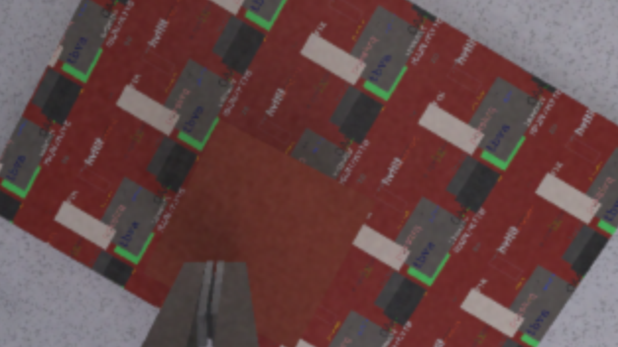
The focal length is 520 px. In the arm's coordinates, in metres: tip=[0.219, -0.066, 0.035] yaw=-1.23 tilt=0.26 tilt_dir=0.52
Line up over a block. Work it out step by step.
Block: pixel (262, 227)
Where the gripper would land: (218, 270)
Offset right in the picture ≈ 0.014 m
Offset up in the picture ≈ 0.014 m
Picture right, in the arm's axes = (cos(yaw), sin(yaw)) = (cos(-1.23), sin(-1.23)) = (0.334, -0.942)
Picture up, in the arm's axes = (-sin(yaw), cos(yaw)) = (0.942, 0.334)
Move = offset right × picture right + offset up × picture up = 0.014 × (0.334, -0.942) + 0.014 × (0.942, 0.334) = (0.018, -0.009) m
New position = tip + move = (0.219, -0.066) + (0.018, -0.009) = (0.237, -0.075) m
Length of the move = √(0.018² + (-0.009)²) = 0.02012 m
Lined up before moving (within 0.02 m)? 0.02012 ≥ 0.02, so no
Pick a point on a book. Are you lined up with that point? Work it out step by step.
Book: pixel (349, 105)
Where the gripper would land: (218, 270)
Offset right in the picture ≈ 0.049 m
Offset up in the picture ≈ 0.059 m
Picture right, in the arm's axes = (cos(yaw), sin(yaw)) = (cos(-1.23), sin(-1.23)) = (0.334, -0.942)
Picture up, in the arm's axes = (-sin(yaw), cos(yaw)) = (0.942, 0.334)
Move = offset right × picture right + offset up × picture up = 0.049 × (0.334, -0.942) + 0.059 × (0.942, 0.334) = (0.072, -0.026) m
New position = tip + move = (0.219, -0.066) + (0.072, -0.026) = (0.291, -0.092) m
Length of the move = √(0.072² + (-0.026)²) = 0.077 m
Lined up (within 0.02 m)? 0.077 ≥ 0.02, so no
